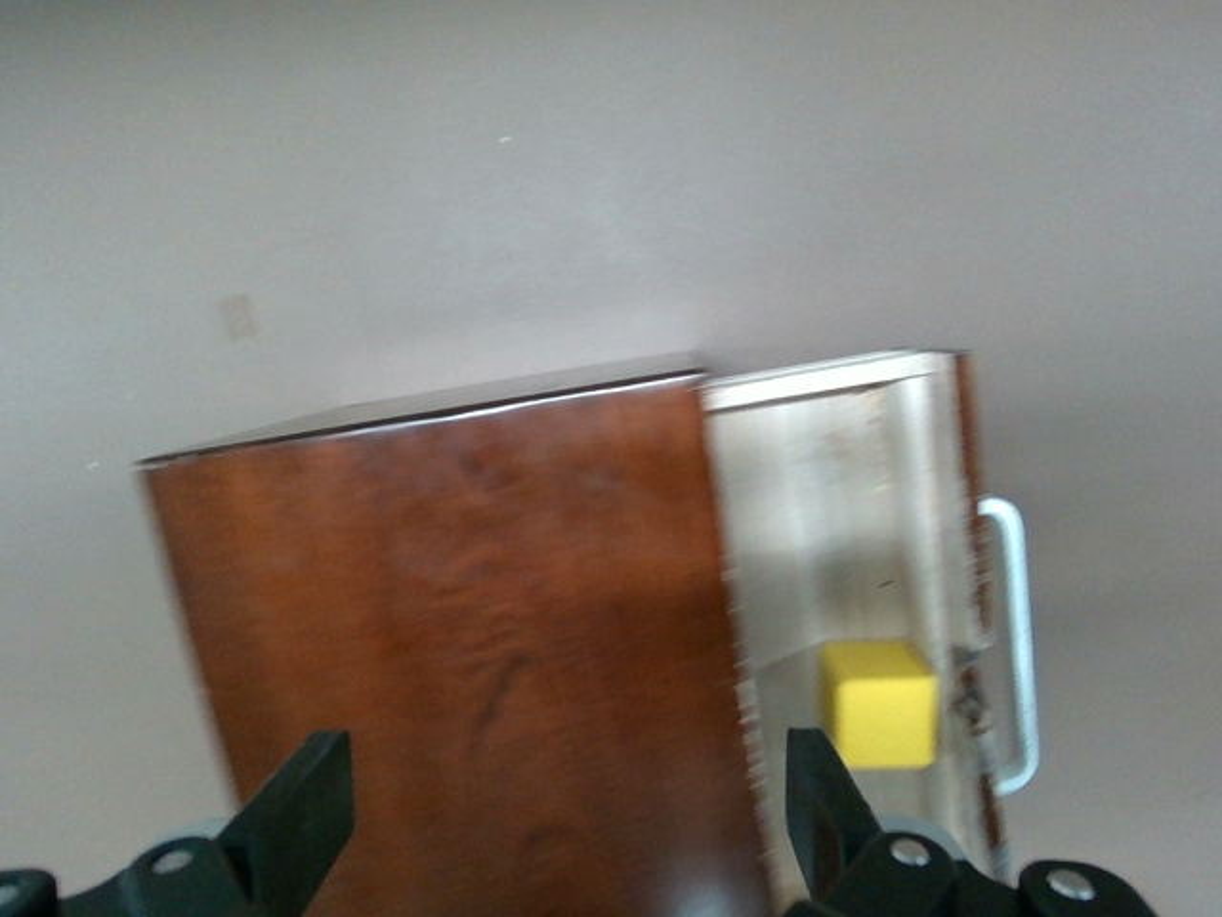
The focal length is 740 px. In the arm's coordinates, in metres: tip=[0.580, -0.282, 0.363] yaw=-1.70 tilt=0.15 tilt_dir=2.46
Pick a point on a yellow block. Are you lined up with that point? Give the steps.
Yellow block: pixel (881, 688)
Spot straight below the gripper: (622, 531)
Gap right in the picture ≈ 0.126 m
Gap up in the picture ≈ -0.095 m
Picture right, in the arm's axes = (cos(yaw), sin(yaw)) = (cos(-1.70), sin(-1.70)) = (-0.129, -0.992)
Picture up, in the arm's axes = (-sin(yaw), cos(yaw)) = (0.992, -0.129)
Move = gap right × picture right + gap up × picture up = 0.126 × (-0.129, -0.992) + (-0.095) × (0.992, -0.129) = (-0.110, -0.113) m
New position = tip + move = (0.580, -0.282) + (-0.110, -0.113) = (0.470, -0.395) m
Distance to move = √((-0.110)² + (-0.113)²) = 0.158 m
Lined up (within 0.02 m)? 0.158 ≥ 0.02, so no
